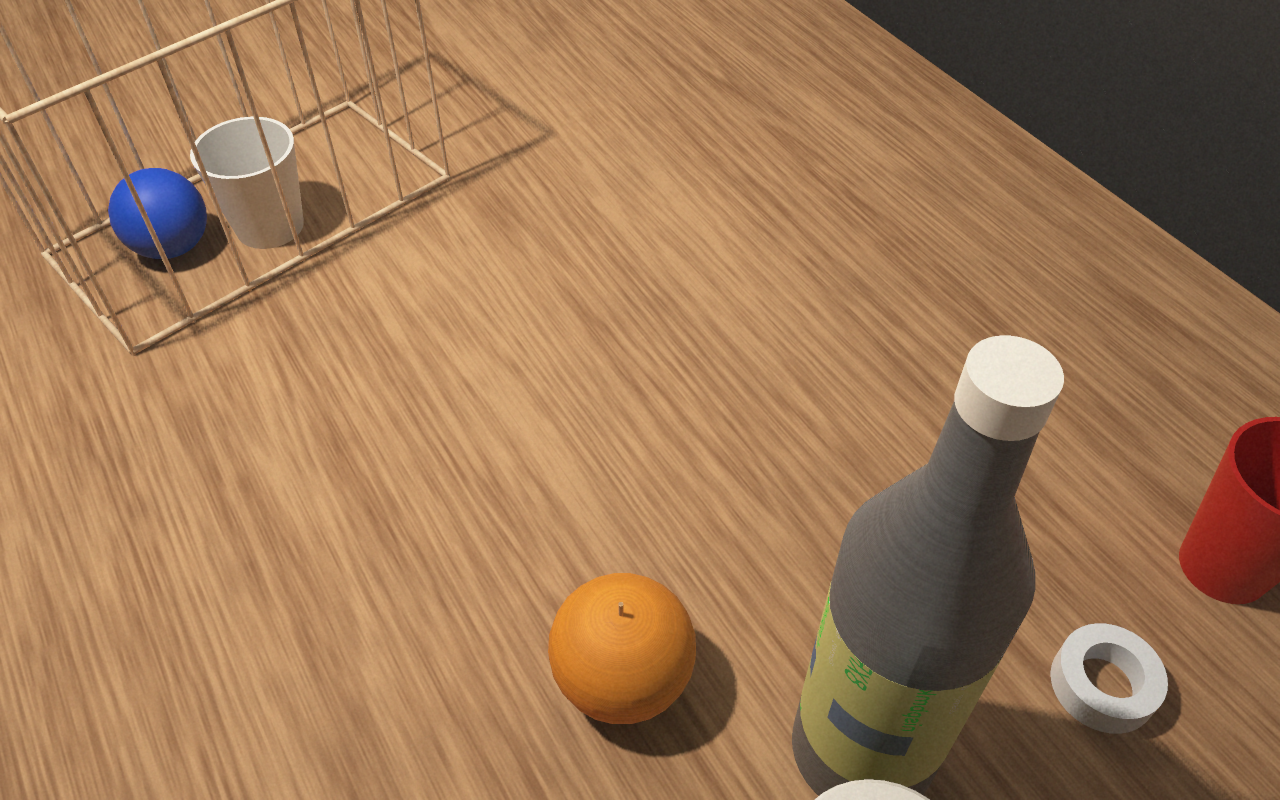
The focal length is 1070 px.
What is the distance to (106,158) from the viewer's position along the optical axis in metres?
0.890

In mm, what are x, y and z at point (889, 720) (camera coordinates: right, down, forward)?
(106, 136, 455)

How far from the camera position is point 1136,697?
564 millimetres

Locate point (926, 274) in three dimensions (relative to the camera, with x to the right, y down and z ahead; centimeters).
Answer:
(21.4, -9.4, 79.8)

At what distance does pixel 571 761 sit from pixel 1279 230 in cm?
78.3

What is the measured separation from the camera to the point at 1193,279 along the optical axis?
79.4 centimetres

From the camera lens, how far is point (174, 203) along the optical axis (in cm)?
76.9

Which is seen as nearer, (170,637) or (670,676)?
(670,676)

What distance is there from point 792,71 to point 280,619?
65.0cm

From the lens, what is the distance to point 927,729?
458mm

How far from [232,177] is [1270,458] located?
68.7 cm

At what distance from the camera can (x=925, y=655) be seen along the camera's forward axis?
407mm

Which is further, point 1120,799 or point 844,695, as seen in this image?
point 1120,799

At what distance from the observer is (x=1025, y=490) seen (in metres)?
0.673

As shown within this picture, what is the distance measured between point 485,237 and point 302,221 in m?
0.144

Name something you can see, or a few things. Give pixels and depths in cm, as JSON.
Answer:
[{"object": "bottle", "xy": [929, 586], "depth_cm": 39.1}, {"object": "cup", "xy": [1239, 520], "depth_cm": 56.8}]

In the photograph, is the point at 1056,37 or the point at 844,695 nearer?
the point at 844,695

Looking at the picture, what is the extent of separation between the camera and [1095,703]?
562 mm
